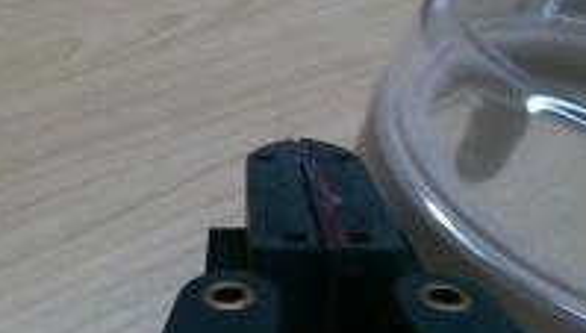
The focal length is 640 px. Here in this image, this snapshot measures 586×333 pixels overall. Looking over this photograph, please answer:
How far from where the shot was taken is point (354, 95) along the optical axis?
0.874 feet

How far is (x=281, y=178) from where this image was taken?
99 millimetres

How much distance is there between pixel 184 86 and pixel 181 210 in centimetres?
6.7

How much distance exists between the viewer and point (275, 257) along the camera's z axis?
0.268ft

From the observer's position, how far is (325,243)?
8.4 cm

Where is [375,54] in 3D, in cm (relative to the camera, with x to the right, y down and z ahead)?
(3.6, -5.0, 29.1)

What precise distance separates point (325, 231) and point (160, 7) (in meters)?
0.238

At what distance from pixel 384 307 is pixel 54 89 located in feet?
0.660

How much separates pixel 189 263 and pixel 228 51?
0.116 meters

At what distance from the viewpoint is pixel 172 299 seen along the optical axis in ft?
0.604

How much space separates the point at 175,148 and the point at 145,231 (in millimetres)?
40

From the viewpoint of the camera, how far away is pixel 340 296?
0.268 ft

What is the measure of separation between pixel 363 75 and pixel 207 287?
0.214m

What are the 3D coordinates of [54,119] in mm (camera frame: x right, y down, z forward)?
(-89, -18, 232)

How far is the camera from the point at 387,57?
290 millimetres

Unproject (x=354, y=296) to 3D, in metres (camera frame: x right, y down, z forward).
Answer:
(0.008, 0.016, 0.082)

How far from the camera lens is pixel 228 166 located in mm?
227

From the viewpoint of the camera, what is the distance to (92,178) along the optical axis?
213mm
